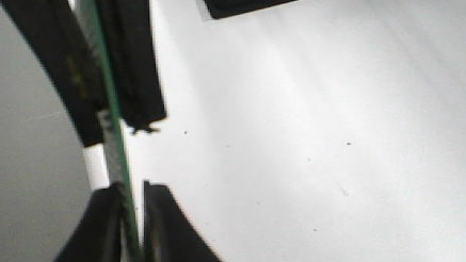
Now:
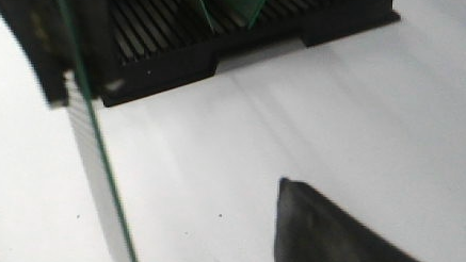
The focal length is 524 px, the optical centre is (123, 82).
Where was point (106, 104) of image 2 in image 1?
[214, 16]
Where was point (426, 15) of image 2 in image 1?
out of view
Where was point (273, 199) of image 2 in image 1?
[412, 130]
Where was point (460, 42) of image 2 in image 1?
out of view
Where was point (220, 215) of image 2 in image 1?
[348, 143]
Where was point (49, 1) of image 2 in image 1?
moved
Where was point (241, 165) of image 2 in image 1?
[372, 90]
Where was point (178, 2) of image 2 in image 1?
out of view
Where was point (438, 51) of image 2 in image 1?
out of view
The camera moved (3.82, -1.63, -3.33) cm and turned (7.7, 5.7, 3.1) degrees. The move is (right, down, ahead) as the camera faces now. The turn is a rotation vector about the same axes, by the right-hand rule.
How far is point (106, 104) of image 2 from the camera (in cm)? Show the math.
In image 1: (214, 16)
Lens distortion: small
Without the rotation = (214, 16) rotated by (-7.7, -5.7, -3.1) degrees = (159, 84)
Disparity in x = 159 - 106 = 53 px
Pixels from centre = 159 - 123 = 36 px
Depth = (focal length · move right - pixels from centre · move ahead) / disparity = (524 · 3.82 - 36 · (-3.33)) / 53 = (2001.68 - (-119.88)) / 53 = 2121.56 / 53 = 40.0 cm
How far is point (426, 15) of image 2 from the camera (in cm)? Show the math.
In image 1: out of view, so can't triangulate
Estimated depth ≈ 46.2 cm
